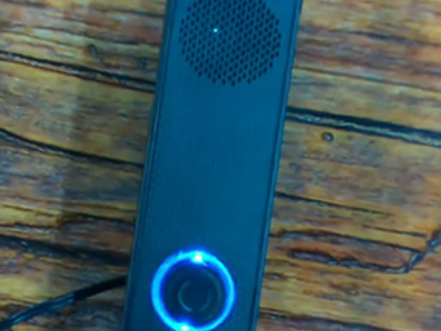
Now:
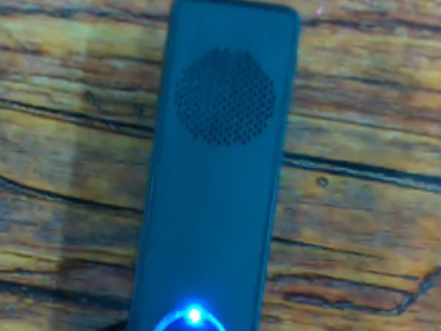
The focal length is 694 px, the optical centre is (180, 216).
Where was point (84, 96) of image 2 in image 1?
[86, 49]
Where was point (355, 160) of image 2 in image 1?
[361, 115]
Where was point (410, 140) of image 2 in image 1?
[417, 95]
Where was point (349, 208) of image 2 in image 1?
[354, 163]
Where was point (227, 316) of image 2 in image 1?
[231, 262]
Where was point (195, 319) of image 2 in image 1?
[197, 260]
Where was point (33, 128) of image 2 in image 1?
[35, 81]
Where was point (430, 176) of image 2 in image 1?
[438, 131]
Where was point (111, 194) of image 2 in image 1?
[113, 148]
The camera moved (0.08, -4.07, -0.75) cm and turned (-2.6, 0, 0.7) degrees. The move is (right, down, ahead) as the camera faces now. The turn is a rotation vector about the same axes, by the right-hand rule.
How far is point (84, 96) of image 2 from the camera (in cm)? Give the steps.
Same point in image 1: (86, 49)
Lens distortion: small
Without the rotation = (86, 49) rotated by (2.6, 0, -0.7) degrees = (83, 16)
Parallax in y = 16 - 96 = -80 px
Pixels from centre = 16 - 216 = -200 px
Depth = (focal length · move down - pixels from centre · move ahead) / parallax = (694 · (-4.07) - (-200) · (-0.75)) / (-80) = (-2824.58 - 150) / (-80) = -2974.58 / (-80) = 37.2 cm
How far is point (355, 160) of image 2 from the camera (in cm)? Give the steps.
Same point in image 1: (361, 115)
Lens distortion: small
Without the rotation = (361, 115) rotated by (2.6, 0, -0.7) degrees = (361, 80)
Parallax in y = 80 - 160 = -80 px
Pixels from centre = 80 - 216 = -136 px
Depth = (focal length · move down - pixels from centre · move ahead) / parallax = (694 · (-4.07) - (-136) · (-0.75)) / (-80) = (-2824.58 - 102) / (-80) = -2926.58 / (-80) = 36.6 cm
